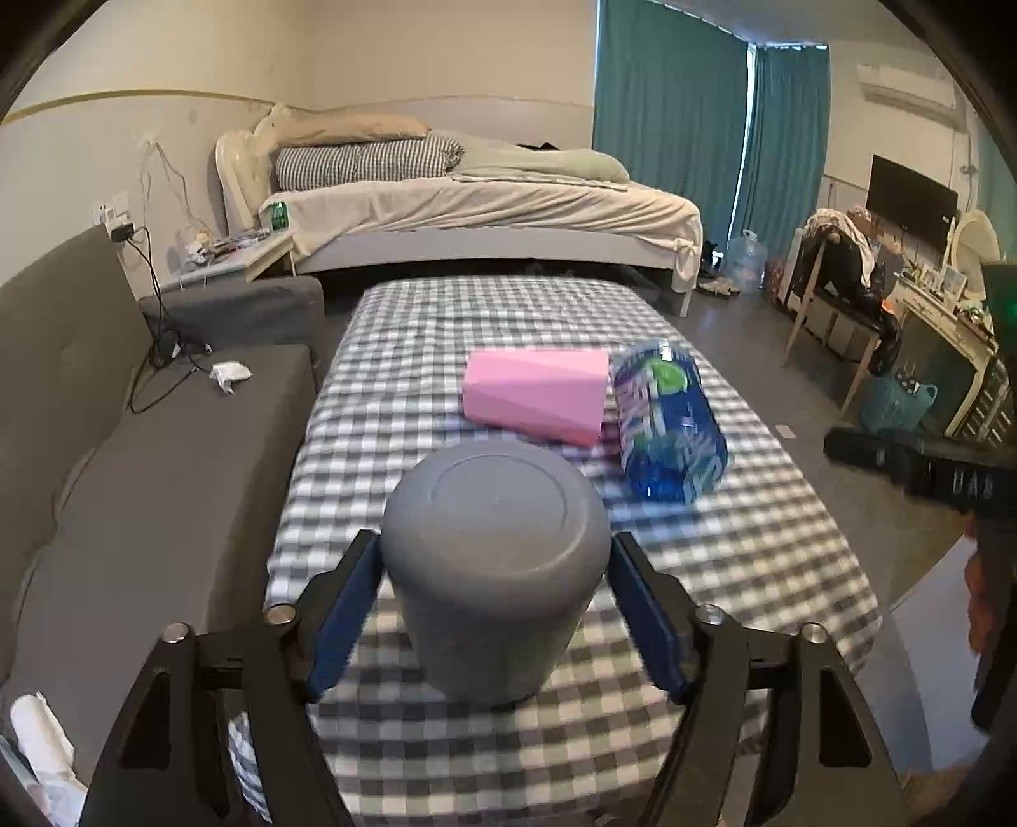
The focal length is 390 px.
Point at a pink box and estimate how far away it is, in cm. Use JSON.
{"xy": [534, 395], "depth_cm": 25.0}
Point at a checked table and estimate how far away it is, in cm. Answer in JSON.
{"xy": [731, 573], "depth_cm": 19.3}
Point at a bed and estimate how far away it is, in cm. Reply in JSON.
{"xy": [484, 217], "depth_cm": 137.8}
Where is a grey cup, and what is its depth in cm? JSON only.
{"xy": [493, 560], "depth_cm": 9.0}
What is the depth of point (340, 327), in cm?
151.2
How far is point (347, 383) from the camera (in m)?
0.32
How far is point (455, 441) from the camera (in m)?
0.27
